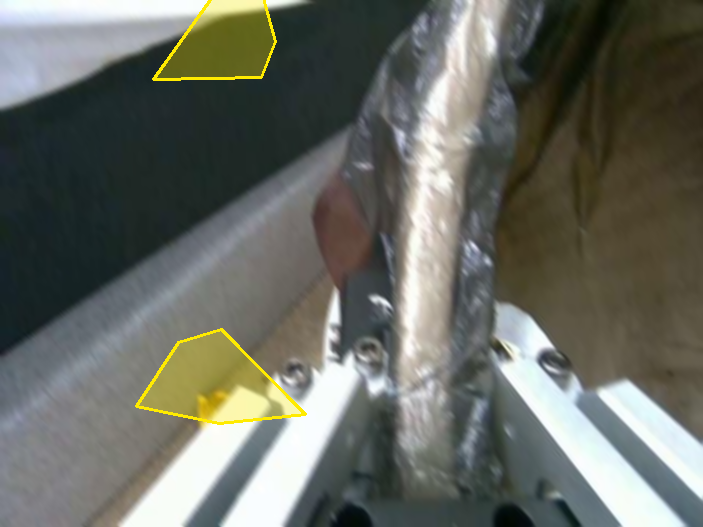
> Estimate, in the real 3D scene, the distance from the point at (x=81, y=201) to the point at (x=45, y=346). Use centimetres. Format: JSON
{"value_cm": 9.4}
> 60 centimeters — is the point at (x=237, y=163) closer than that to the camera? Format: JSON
{"value": true}
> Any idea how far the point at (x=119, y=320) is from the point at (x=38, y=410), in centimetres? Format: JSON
{"value_cm": 7.1}
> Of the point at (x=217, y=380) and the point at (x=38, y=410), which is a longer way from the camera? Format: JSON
{"value": "point at (x=217, y=380)"}
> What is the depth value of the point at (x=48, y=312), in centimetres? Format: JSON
{"value_cm": 26.7}
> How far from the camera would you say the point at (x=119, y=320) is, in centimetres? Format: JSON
{"value_cm": 28.8}
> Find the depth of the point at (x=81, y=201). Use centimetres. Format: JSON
{"value_cm": 24.7}
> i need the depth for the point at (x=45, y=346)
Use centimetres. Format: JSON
{"value_cm": 26.9}
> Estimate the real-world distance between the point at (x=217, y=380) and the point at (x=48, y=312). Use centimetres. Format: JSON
{"value_cm": 19.1}
